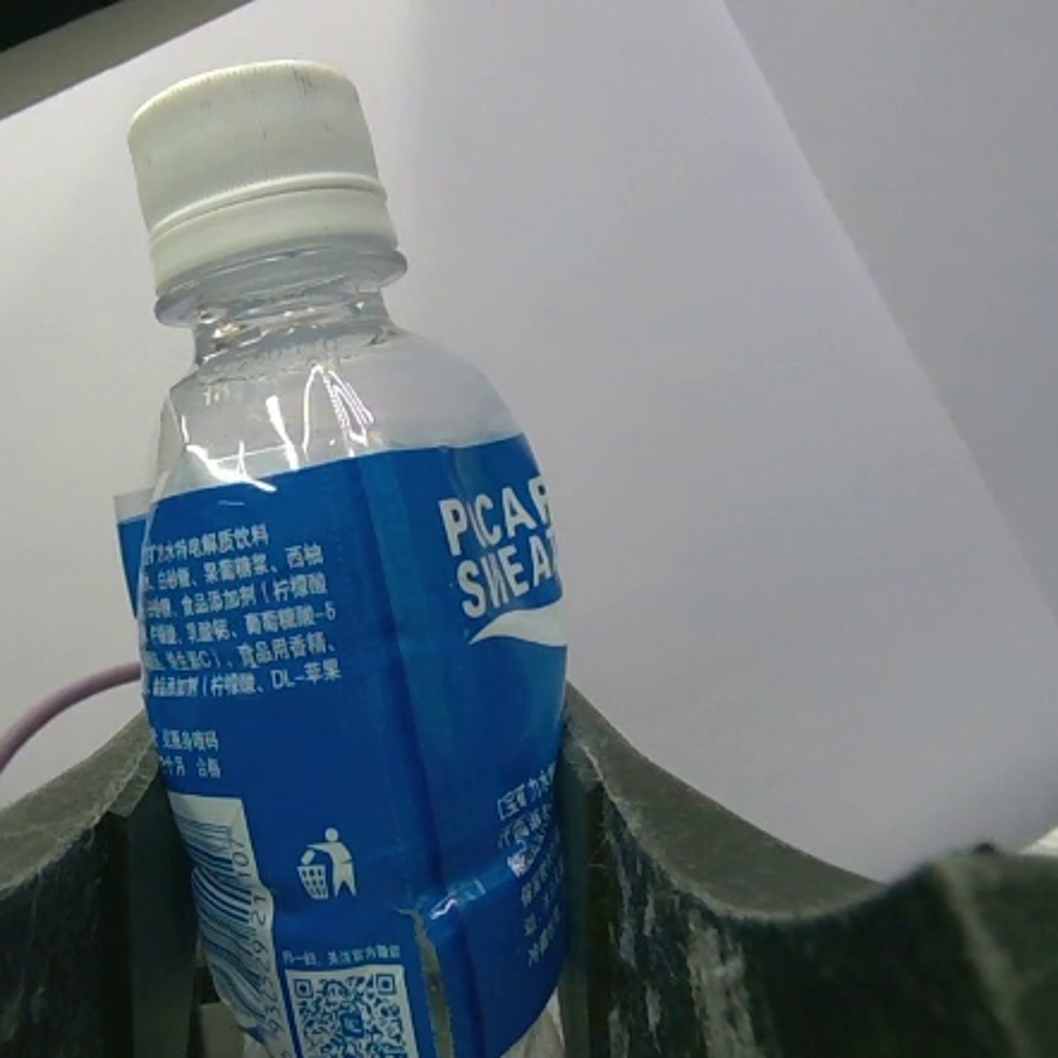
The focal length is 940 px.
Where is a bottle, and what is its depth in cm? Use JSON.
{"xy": [353, 640], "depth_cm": 9.5}
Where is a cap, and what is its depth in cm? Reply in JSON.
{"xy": [252, 156], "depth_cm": 10.5}
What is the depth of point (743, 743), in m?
0.790
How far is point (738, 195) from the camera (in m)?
0.798
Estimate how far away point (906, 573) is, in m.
0.821
